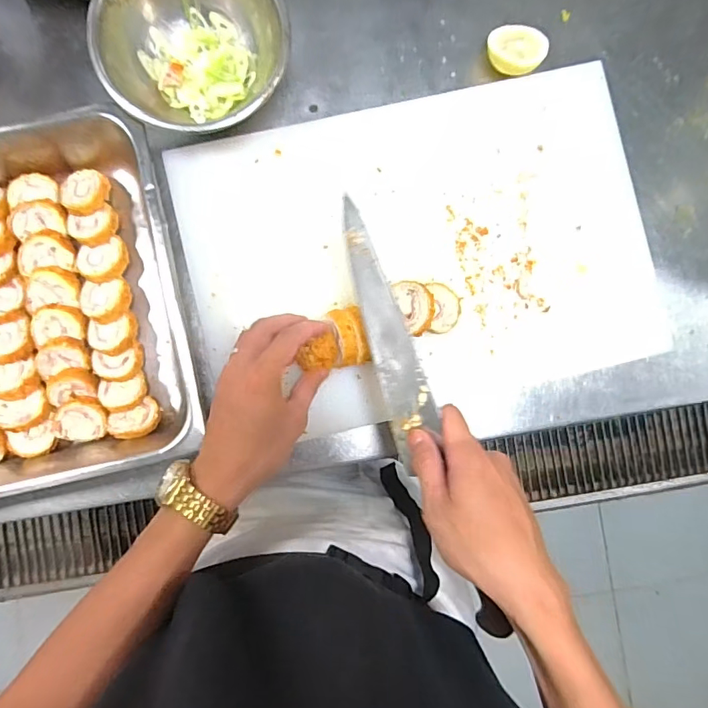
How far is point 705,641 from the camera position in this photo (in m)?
1.436

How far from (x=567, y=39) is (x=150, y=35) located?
0.435 m

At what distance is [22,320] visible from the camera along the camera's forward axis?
0.457 metres

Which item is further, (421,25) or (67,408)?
(421,25)

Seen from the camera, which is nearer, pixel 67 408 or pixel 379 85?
pixel 67 408

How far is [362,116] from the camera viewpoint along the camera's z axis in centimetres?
49.2

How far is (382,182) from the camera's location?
0.478 meters

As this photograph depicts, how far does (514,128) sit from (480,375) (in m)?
0.257

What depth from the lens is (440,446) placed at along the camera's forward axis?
0.366 metres

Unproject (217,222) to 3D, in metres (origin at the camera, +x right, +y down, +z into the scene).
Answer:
(-0.137, -0.131, 0.474)

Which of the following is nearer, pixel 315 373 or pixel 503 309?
pixel 315 373

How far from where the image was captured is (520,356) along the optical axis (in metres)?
0.479

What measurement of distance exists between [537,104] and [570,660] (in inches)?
19.22

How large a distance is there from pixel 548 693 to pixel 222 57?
60.6cm

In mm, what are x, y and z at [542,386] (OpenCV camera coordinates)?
(192, 33, 483)

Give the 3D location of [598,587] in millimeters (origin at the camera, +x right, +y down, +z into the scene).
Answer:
(713, 682, 1384)

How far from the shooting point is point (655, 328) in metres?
0.496

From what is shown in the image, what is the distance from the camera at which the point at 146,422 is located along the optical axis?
44.9 cm

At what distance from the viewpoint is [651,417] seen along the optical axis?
4.713 ft

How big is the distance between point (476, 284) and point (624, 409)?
0.205 m

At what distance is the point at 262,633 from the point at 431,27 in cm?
58.0
